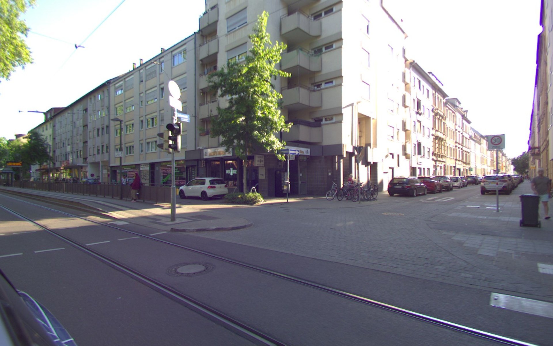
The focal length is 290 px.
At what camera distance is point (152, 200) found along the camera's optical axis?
14.1 metres

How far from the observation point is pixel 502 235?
7.03 m

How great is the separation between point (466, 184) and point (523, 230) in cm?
4006

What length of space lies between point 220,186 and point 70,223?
9636 millimetres

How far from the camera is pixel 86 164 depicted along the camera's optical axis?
4911cm

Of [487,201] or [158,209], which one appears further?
[487,201]

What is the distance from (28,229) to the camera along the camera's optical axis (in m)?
8.54

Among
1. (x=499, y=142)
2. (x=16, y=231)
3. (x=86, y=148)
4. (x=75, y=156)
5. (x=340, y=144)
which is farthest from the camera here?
(x=75, y=156)

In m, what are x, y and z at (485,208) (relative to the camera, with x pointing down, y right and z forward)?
(1.58, 9.64, 13.00)

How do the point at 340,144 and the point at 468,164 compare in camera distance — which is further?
the point at 468,164

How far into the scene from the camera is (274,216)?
35.5 feet

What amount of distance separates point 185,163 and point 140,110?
39.5 feet

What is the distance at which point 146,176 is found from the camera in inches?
1353

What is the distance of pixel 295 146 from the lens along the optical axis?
20363mm

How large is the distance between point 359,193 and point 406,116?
2186 cm

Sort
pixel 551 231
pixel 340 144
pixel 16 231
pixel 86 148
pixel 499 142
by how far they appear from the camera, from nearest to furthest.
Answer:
pixel 551 231 < pixel 16 231 < pixel 499 142 < pixel 340 144 < pixel 86 148

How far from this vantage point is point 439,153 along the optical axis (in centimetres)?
4511

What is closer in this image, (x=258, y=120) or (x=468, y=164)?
(x=258, y=120)

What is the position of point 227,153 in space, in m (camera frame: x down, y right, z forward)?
(-1.33, -3.31, 21.31)

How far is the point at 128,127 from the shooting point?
124ft

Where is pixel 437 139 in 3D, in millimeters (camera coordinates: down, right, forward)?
(-4901, 25519, 44461)

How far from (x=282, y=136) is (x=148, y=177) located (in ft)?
66.2

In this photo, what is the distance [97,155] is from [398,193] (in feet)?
146
